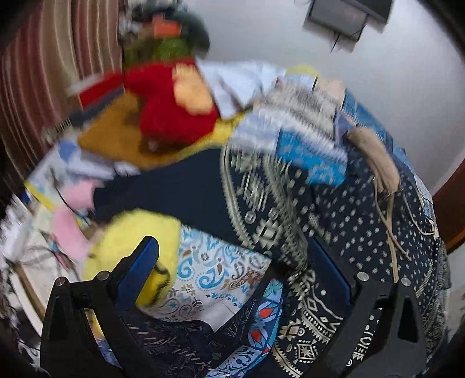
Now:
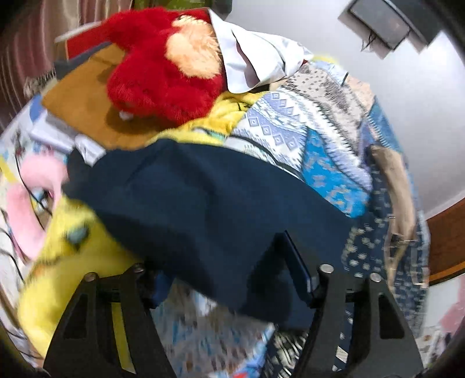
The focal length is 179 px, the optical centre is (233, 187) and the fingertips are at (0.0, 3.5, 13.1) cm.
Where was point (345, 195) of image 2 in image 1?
[324, 170]
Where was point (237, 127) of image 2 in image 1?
[231, 138]
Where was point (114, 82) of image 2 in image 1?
[145, 122]
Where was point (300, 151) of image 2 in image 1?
[274, 146]
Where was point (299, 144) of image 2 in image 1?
[274, 141]
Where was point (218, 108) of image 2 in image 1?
[218, 128]
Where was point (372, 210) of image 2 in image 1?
[351, 176]
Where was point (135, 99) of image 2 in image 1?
[161, 132]
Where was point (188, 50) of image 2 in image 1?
[189, 94]
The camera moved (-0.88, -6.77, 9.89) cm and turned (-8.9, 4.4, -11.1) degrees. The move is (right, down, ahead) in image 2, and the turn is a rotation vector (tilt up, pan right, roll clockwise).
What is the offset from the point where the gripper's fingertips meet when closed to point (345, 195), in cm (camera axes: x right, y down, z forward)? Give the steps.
Same point in image 1: (324, 170)
Lens distortion: large, but it mostly cancels out here
With the camera's turn undone = (324, 170) rotated by (8.9, -4.4, 11.1) degrees = (313, 159)
Disparity in y = 159 - 195 = -36 px
Pixels from centre = 159 - 187 = -28 px
Depth = (focal length * move down - pixels from centre * move ahead) / disparity = (179 * (-6.77) - (-28) * 9.89) / (-36) = (-1211.83 - (-276.92)) / (-36) = -934.91 / (-36) = 26.0 cm
Right of the camera ~ 19.0 cm
Down from the camera ~ 1.3 cm
Offset = (right, down, depth) - fingertips = (19.0, 1.3, 26.0) - (0.0, 3.5, 13.1) = (19.0, -2.2, 12.9) cm
If I closed now, would that point be between the fingertips? no
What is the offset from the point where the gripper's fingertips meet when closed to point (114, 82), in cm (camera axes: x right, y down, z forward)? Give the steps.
Same point in image 1: (145, 122)
Lens distortion: too large to triangulate
Depth by eye ~ 15.4 cm
Right of the camera ~ -14.5 cm
Down from the camera ~ -12.9 cm
Offset = (right, down, depth) - fingertips = (-14.5, -12.9, 15.4) - (0.0, 3.5, 13.1) = (-14.5, -16.4, 2.3) cm
If I closed now, would that point be between the fingertips? no
